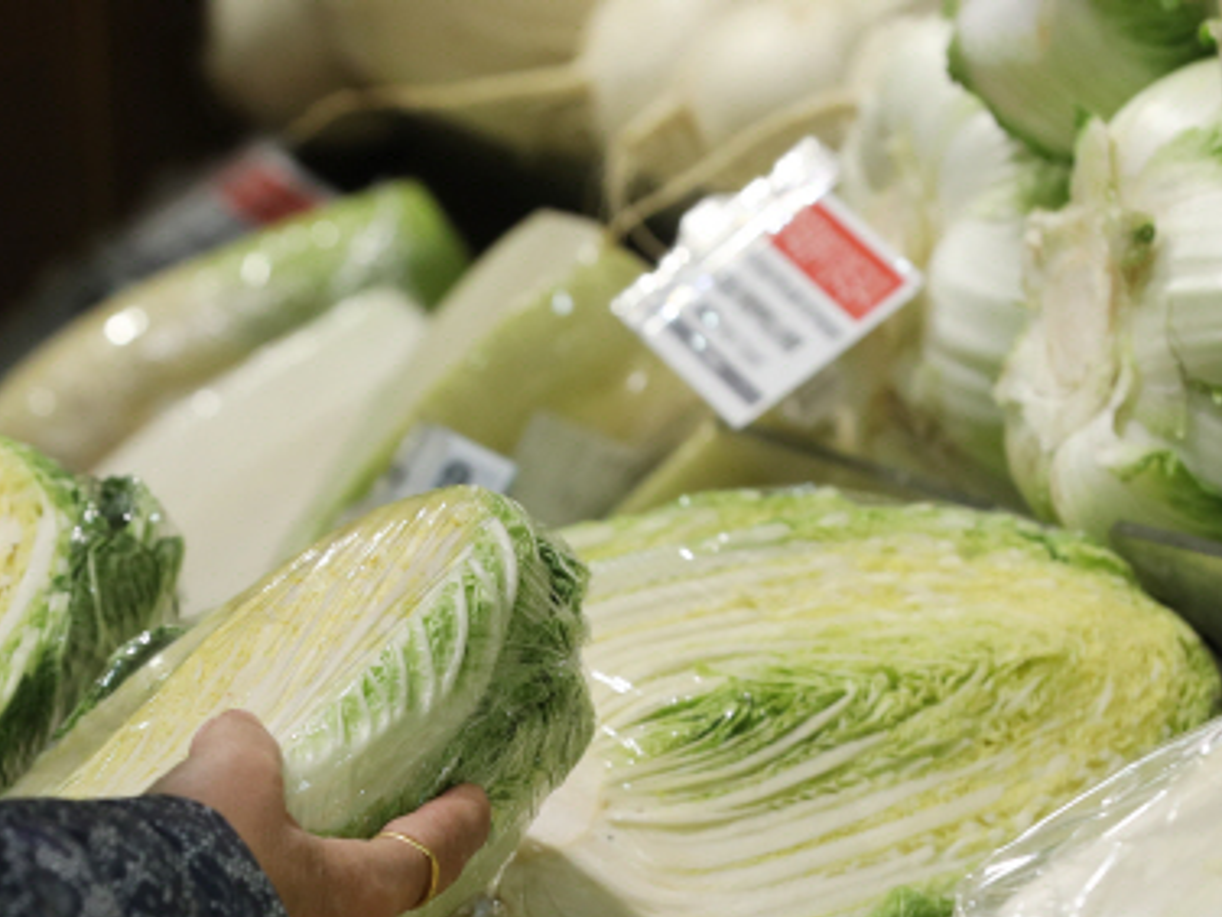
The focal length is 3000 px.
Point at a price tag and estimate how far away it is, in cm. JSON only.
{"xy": [768, 287], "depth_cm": 119.2}
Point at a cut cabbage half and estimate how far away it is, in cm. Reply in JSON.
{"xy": [807, 765], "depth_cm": 95.2}
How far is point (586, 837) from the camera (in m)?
0.937
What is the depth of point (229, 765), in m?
0.803
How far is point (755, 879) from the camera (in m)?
0.935
